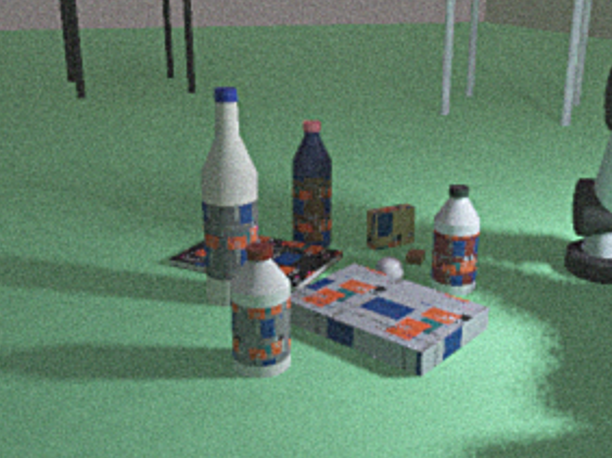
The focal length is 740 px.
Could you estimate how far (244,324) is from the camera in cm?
85.6

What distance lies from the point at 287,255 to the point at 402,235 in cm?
20.7

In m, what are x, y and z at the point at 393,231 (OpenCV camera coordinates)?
(0.151, 0.004, 1.254)

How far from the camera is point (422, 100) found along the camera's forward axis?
2593 mm

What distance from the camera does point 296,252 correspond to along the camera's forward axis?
3.983 ft

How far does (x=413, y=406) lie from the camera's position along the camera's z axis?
0.813 meters

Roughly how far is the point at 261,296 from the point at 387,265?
310mm

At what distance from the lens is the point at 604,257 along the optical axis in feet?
3.677

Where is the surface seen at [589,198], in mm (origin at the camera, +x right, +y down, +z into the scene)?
(428, -46, 1090)

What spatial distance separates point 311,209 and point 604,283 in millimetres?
479

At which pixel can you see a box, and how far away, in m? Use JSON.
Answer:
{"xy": [389, 226], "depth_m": 1.247}

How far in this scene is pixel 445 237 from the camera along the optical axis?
3.467 ft

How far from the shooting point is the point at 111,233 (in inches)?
52.68

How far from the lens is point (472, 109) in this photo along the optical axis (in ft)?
8.023
